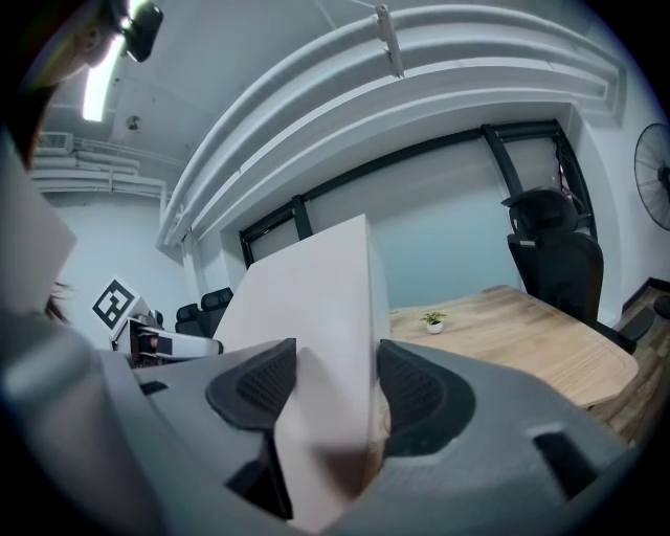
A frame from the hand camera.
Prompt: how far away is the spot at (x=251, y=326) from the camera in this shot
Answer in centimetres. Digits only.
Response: 14.5

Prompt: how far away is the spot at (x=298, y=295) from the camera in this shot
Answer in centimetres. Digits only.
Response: 13.7

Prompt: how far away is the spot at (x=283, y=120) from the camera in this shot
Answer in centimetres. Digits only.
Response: 71.1

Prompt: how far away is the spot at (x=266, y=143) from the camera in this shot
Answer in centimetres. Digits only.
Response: 84.3

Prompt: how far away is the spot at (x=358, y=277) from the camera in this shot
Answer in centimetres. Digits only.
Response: 12.5

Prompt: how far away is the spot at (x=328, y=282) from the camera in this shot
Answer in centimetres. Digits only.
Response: 13.1

